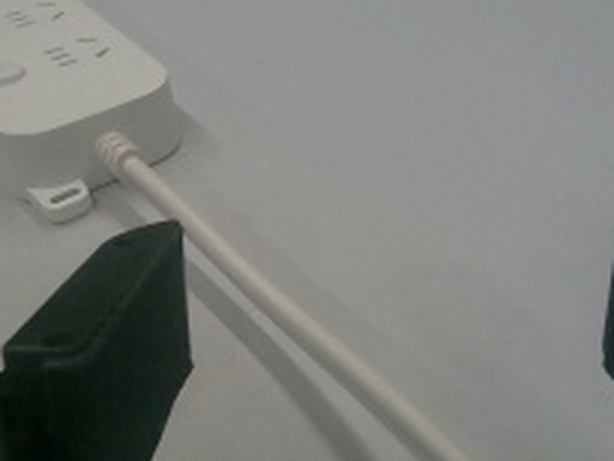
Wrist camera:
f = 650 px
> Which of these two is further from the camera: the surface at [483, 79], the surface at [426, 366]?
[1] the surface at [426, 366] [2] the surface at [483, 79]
[2] the surface at [483, 79]
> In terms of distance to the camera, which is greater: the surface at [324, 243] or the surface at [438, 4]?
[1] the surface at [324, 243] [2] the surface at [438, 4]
[2] the surface at [438, 4]
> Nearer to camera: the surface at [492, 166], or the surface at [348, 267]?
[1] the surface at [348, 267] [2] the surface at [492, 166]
[1] the surface at [348, 267]
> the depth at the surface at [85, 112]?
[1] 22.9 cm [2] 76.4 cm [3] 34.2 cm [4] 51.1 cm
[1] 22.9 cm
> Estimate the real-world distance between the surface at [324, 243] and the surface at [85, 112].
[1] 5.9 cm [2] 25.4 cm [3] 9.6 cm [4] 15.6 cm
[3] 9.6 cm
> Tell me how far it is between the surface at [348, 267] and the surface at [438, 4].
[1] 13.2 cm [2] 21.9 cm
[2] 21.9 cm
